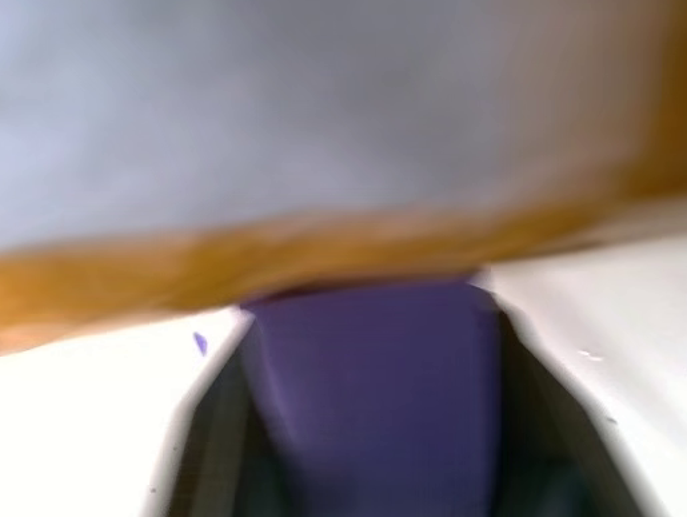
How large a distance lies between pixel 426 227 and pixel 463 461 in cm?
3.4

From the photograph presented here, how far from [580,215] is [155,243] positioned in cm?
7.0

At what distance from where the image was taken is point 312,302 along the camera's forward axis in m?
0.063

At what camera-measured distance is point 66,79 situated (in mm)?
70

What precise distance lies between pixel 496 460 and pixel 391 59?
53 mm

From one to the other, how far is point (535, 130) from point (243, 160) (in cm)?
4.3

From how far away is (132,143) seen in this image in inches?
2.92

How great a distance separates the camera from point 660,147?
0.286ft

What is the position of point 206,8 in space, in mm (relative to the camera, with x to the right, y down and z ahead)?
(-18, -33, 67)

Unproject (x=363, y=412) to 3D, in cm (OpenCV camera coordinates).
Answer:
(0.2, 1.8, 6.2)

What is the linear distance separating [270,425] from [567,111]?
6.1 centimetres

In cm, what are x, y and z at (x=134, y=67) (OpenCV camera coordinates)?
(-2.8, -2.6, 6.9)

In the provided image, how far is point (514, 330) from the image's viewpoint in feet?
0.231

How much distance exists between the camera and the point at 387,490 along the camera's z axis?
0.206 ft

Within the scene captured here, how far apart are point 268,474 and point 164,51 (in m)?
0.056

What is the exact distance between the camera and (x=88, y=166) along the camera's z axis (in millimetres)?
76

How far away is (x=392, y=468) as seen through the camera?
2.46 inches

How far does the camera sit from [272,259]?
0.258 ft
